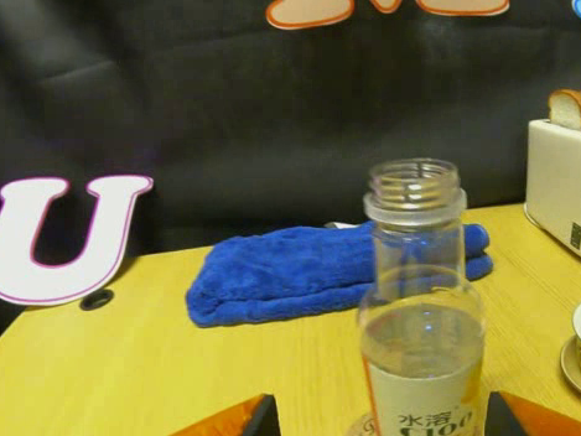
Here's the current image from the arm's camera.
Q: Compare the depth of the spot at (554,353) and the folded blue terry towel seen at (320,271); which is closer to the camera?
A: The spot at (554,353)
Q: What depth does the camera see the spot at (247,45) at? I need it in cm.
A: Around 46.9 cm
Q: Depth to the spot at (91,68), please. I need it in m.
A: Around 0.475 m
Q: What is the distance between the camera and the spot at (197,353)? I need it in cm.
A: Around 33.3 cm
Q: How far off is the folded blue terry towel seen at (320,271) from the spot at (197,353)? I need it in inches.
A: Around 5.9 in
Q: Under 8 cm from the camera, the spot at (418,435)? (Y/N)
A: N
